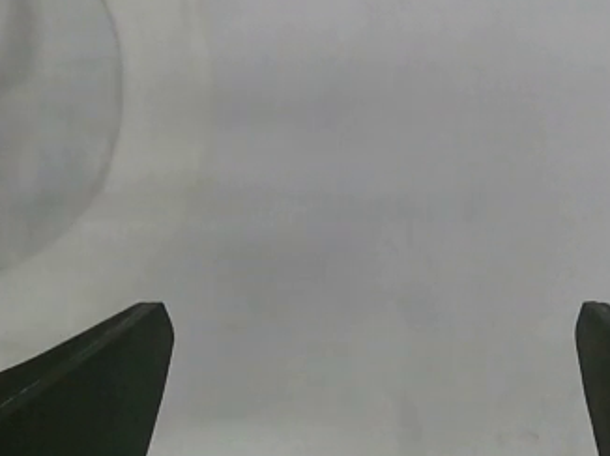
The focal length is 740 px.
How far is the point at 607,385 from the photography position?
0.125m

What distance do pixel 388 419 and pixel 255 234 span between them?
8.3 cm

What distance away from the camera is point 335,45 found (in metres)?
0.236

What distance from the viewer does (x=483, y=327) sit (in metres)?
0.259

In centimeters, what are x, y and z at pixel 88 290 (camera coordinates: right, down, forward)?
(-6.9, 2.0, 24.7)

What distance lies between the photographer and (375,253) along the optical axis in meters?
0.250

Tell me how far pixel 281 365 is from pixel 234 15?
0.117 m

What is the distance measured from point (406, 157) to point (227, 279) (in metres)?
0.072

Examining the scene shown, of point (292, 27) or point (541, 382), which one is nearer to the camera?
point (292, 27)

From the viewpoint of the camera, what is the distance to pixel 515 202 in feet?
0.823

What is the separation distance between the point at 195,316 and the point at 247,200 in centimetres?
4.3

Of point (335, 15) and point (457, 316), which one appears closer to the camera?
point (335, 15)

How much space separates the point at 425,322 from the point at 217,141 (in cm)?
9.5

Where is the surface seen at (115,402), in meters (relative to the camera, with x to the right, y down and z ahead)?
(-0.031, 0.029, 0.127)

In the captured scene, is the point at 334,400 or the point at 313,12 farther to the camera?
the point at 334,400

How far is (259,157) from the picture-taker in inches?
9.53

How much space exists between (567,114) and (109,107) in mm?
152

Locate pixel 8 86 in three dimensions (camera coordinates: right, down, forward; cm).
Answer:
(-8.8, -4.2, 23.3)

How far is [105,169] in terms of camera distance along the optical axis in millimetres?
240

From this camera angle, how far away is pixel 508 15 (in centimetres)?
23.8

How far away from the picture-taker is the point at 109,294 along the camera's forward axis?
247 millimetres
